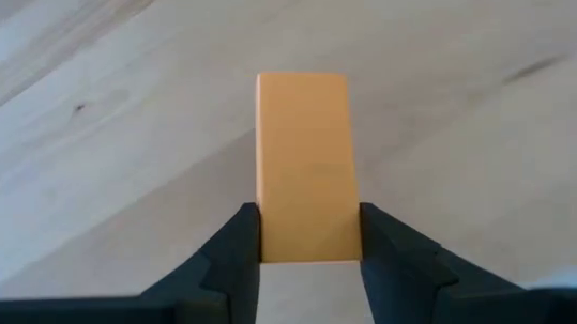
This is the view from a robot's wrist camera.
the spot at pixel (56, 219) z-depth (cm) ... 19.5
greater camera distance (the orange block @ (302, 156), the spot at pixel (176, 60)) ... spot at pixel (176, 60)
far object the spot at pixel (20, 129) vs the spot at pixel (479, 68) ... spot at pixel (20, 129)
